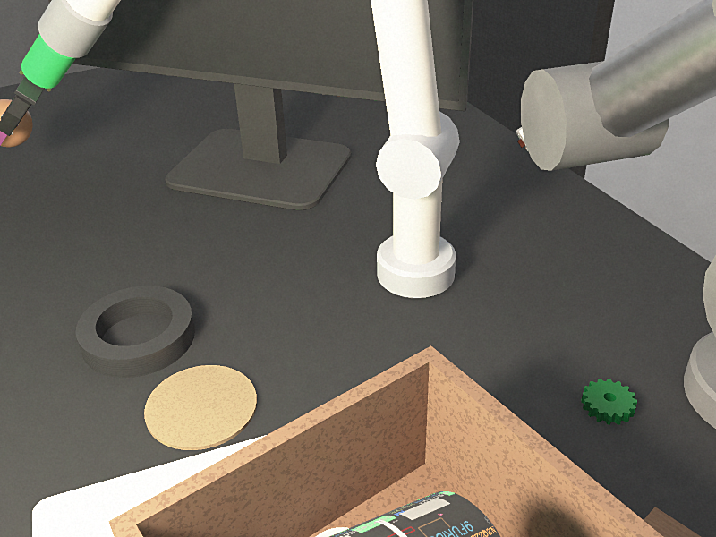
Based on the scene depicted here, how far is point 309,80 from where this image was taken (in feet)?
3.162

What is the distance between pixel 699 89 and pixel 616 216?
0.330 meters

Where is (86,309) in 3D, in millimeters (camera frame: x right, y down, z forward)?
(-292, 44, 839)

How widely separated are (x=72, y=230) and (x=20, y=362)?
0.772 ft

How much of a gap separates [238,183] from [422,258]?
1.040 feet

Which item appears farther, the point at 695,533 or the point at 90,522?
the point at 90,522

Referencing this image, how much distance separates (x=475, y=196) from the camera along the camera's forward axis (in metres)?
1.003

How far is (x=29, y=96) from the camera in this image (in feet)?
2.833

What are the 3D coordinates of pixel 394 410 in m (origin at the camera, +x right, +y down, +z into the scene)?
(0.027, 0.107, 0.589)

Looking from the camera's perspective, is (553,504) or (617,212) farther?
(617,212)

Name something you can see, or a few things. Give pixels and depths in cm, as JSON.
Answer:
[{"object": "coaster", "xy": [200, 407], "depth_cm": 71.4}]

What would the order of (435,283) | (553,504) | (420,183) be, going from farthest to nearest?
(435,283), (420,183), (553,504)

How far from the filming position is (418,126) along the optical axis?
2.414 ft

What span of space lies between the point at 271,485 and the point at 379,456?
100 millimetres

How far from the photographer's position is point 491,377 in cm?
74.1

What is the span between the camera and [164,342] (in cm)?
75.7

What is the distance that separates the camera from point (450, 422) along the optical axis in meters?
0.594

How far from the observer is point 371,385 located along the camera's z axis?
567 mm
